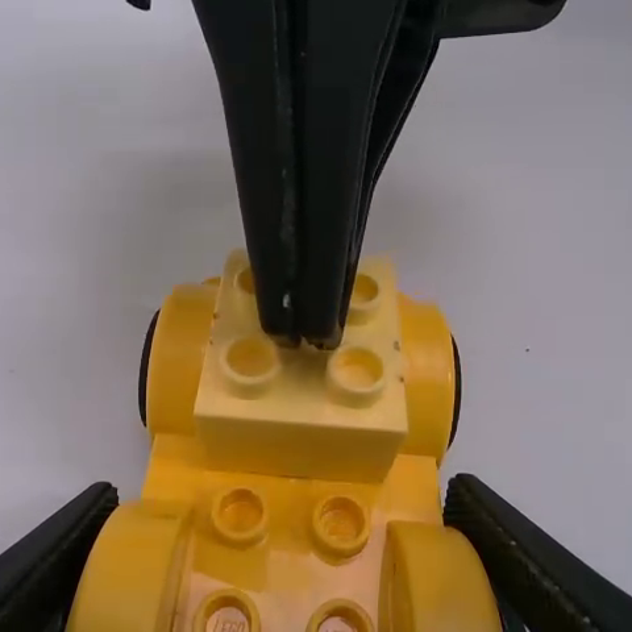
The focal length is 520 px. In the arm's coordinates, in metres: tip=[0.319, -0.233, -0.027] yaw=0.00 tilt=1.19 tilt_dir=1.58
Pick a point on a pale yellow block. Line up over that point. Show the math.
Pale yellow block: at (300, 419)
Where the gripper would land: (281, 507)
Gap right in the picture: about 0.004 m
Gap up in the picture: about 0.002 m
Picture right, in the arm's axes = (cos(yaw), sin(yaw)) = (cos(0.00), sin(0.00)) = (1.000, 0.000)
Picture up, in the arm's axes = (-sin(yaw), cos(yaw)) = (0.000, 1.000)
Move = gap right * picture right + gap up * picture up = 0.004 * (1.000, 0.000) + 0.002 * (0.000, 1.000) = (0.004, 0.002) m
New position = tip + move = (0.319, -0.233) + (0.004, 0.002) = (0.323, -0.231) m
Length of the move = sqrt(0.004^2 + 0.002^2) = 0.004 m
Lined up to begin with (within 0.02 m)? 0.004 < 0.02, so yes
